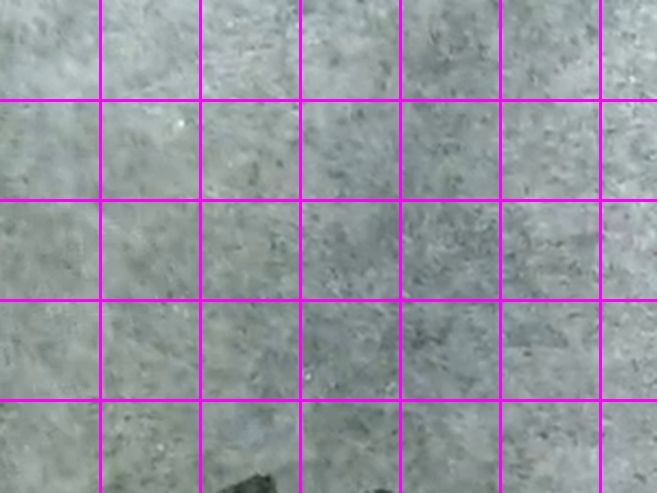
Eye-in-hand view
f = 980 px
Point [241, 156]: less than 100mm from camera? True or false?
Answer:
False.
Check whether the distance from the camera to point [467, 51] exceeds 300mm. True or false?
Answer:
False.
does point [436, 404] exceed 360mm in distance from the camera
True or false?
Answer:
False.
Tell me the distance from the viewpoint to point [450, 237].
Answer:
215mm.
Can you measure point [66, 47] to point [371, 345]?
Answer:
90mm.
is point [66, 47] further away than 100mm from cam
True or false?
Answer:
True.
